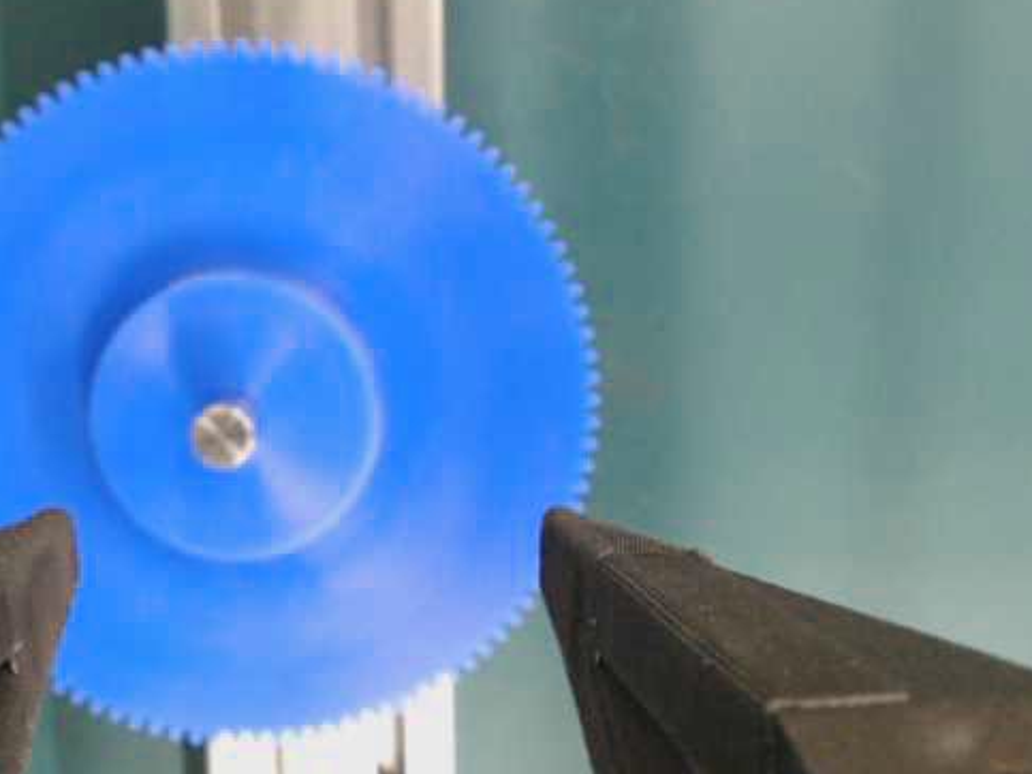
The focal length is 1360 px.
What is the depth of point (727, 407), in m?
0.337
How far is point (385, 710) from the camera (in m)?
0.305
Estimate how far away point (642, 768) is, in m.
0.134
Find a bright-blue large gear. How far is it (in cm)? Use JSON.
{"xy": [248, 227], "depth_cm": 28.2}
